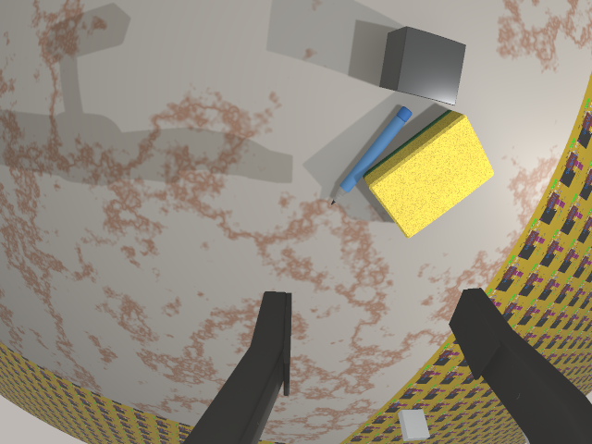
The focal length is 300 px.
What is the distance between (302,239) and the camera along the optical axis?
27.2cm

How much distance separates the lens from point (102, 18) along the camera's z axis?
174 millimetres

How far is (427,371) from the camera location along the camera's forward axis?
1415 mm

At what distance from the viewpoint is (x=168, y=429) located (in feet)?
6.206

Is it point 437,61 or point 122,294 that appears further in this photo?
point 122,294

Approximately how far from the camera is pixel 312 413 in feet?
1.434

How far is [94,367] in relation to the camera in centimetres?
40.4

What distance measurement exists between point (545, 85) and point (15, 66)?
51.4cm

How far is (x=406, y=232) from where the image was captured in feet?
0.775

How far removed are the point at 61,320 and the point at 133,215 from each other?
10.59 inches

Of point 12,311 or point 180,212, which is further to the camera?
point 12,311

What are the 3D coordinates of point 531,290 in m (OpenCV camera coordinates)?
(1.160, 0.340, 1.152)

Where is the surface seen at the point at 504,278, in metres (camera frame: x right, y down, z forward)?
(0.924, 0.252, 1.107)

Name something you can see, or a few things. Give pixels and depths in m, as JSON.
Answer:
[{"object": "sponge", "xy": [430, 172], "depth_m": 0.211}, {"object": "block", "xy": [423, 65], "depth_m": 0.160}, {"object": "pen", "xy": [373, 153], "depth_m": 0.223}]

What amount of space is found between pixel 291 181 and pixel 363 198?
62 millimetres

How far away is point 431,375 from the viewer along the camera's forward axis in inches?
56.58

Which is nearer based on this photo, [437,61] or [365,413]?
[437,61]

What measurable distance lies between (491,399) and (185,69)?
2.624m
